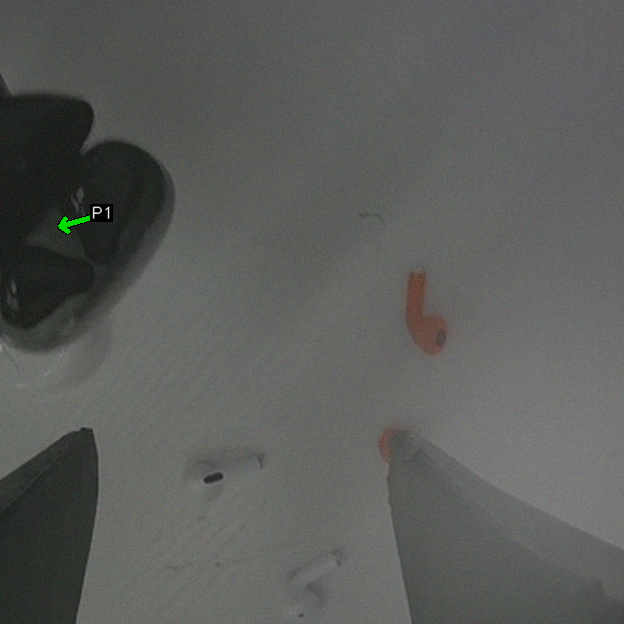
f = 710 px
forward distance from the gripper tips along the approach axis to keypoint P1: 1 inch.
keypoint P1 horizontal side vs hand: Left.
